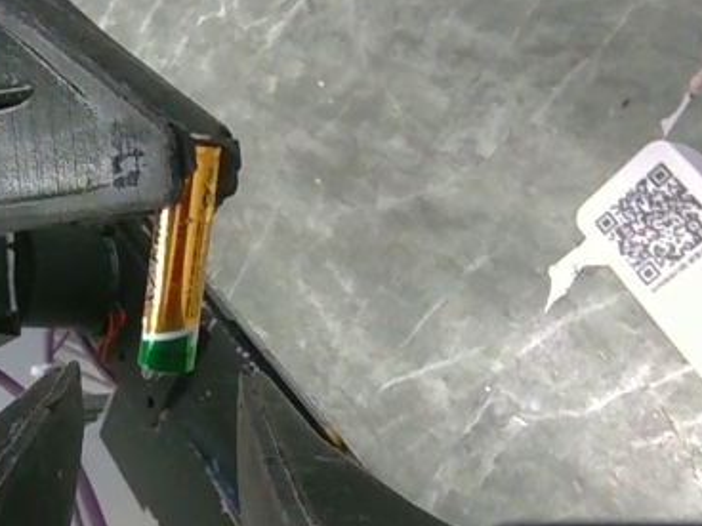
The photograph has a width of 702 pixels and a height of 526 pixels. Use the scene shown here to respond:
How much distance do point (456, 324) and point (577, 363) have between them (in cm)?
4.9

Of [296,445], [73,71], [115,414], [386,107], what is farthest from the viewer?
[115,414]

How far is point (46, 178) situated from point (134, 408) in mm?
342

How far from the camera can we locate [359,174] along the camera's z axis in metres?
0.362

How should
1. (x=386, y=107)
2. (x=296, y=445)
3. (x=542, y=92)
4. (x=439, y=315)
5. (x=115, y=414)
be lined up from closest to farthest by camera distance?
1. (x=296, y=445)
2. (x=542, y=92)
3. (x=439, y=315)
4. (x=386, y=107)
5. (x=115, y=414)

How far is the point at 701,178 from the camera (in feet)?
0.810

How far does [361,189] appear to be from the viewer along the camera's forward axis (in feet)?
1.183

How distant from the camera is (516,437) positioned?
30.3cm

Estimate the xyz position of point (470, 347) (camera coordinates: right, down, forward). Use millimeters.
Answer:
(42, 31, 319)

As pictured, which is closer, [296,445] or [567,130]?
[296,445]

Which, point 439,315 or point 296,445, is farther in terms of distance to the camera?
point 439,315

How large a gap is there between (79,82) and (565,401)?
20.7cm

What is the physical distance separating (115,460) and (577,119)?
0.323 meters

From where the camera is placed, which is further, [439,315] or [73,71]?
[439,315]

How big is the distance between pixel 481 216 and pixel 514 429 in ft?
0.254

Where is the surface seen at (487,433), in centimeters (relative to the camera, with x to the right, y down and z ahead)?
(4.7, 6.1, 31.1)

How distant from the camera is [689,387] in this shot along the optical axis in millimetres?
265

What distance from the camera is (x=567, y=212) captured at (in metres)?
0.296

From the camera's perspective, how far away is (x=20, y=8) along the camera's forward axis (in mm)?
143

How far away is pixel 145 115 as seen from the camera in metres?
0.136

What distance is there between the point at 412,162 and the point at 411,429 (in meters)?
0.106

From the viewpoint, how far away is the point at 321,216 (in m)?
0.377

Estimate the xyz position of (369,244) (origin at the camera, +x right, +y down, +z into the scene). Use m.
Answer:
(0.006, -0.008, 0.356)
